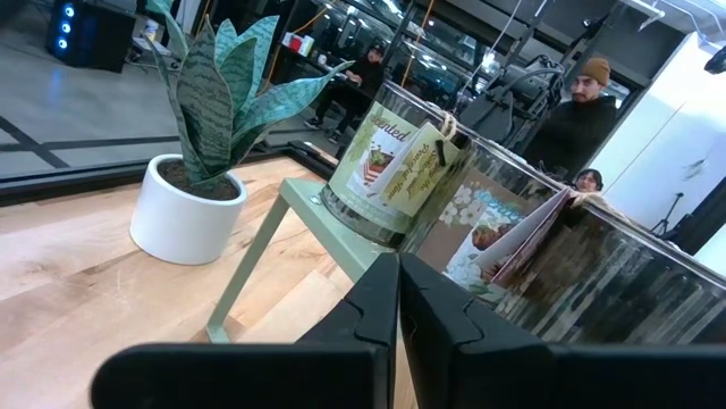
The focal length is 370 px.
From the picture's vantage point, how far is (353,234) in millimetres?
230

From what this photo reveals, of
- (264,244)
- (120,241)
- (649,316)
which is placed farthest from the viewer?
(120,241)

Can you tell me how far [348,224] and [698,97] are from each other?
438.5cm

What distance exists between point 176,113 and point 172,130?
101.70 inches

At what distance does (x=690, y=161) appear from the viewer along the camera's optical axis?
10.870 ft

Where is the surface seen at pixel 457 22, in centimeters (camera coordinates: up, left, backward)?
(175.1, -87.1, -344.6)

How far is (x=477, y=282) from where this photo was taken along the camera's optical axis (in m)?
0.18

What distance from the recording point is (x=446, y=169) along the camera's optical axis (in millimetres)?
214

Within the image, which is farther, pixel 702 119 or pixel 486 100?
pixel 702 119

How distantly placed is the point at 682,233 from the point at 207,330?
0.75m

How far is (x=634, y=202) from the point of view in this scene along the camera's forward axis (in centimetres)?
351.5

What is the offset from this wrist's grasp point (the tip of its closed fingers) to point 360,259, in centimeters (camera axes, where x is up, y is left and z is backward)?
(-1.0, 1.3, -9.8)

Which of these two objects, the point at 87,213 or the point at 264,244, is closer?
the point at 264,244

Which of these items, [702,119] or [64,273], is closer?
[64,273]

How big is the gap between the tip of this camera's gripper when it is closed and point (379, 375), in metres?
0.07

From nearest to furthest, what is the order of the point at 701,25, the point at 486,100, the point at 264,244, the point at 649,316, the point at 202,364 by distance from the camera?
the point at 202,364 < the point at 649,316 < the point at 264,244 < the point at 486,100 < the point at 701,25

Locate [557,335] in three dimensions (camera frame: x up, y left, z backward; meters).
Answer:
(-0.056, -0.084, -0.159)

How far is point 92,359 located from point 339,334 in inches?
10.35

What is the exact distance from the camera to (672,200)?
3388 mm

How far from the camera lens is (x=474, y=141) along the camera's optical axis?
0.20 m

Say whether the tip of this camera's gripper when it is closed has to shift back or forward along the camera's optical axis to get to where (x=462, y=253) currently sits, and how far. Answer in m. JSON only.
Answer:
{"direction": "forward", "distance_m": 0.077}

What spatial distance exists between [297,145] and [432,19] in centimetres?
322.7

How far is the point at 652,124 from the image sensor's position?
3.41 meters

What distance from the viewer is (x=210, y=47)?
0.26 m

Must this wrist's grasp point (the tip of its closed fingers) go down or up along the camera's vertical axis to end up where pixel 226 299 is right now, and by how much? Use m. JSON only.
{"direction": "down", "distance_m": 0.055}

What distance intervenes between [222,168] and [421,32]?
3.52 m

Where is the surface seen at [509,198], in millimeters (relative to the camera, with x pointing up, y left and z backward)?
(5, -69, -175)
